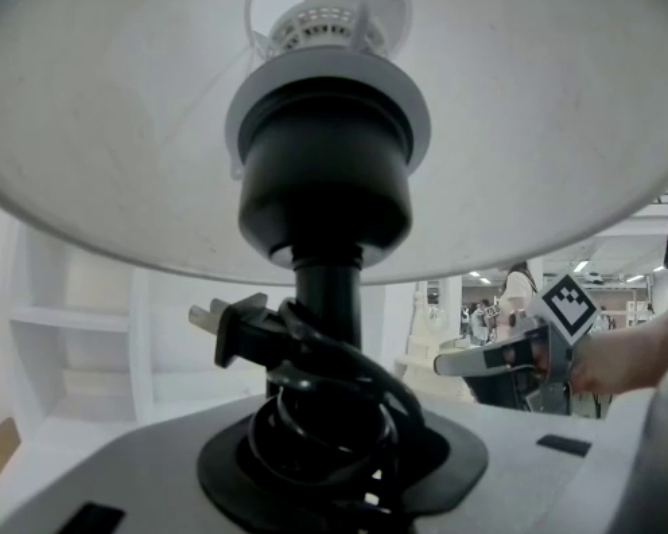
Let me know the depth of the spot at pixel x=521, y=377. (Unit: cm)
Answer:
16.0 cm from the camera.
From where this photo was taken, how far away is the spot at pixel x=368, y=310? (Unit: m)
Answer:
The spot at pixel x=368, y=310 sits about 0.752 m away.
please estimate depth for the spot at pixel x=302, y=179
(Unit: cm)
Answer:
Maybe 6.8 cm.
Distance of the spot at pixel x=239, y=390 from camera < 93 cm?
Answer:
yes
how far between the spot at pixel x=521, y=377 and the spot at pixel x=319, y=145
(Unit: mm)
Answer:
I get 292 mm.
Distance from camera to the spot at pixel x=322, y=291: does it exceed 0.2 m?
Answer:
no
